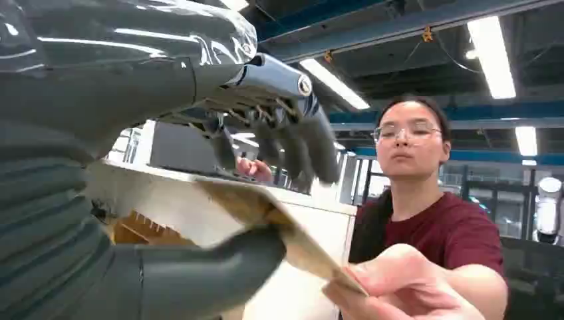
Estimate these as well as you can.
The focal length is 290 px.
- depth at the surface at (548, 197): 1.479 meters.
- direct distance the surface at (548, 197)–the surface at (513, 248): 1.001 meters.
- lens-to-surface at (513, 248) distance: 0.798 meters.
